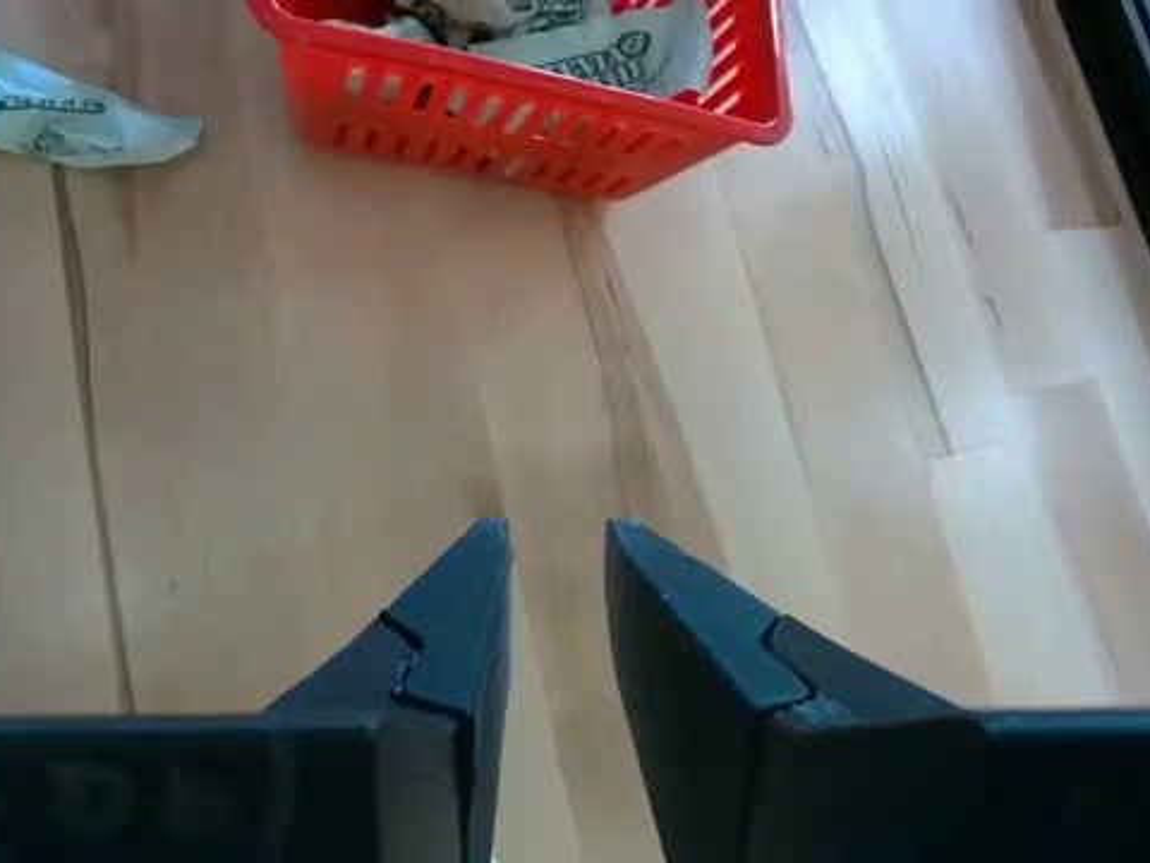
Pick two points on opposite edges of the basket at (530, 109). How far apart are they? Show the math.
Actual size ≈ 10.8 cm
Opposite edges: (288, 99), (789, 99)
Size in the image = 789 - 288 = 501 px
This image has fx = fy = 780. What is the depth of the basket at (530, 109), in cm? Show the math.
Distance = focal length · actual size / size in the image = 780 · 10.8 / 501 = 16.8 cm
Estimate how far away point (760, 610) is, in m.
0.078
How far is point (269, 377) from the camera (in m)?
0.177
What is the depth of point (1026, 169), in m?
0.277
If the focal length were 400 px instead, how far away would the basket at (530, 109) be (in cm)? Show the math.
Distance = focal length · actual size / size in the image = 400 · 10.8 / 501 = 8.6 cm
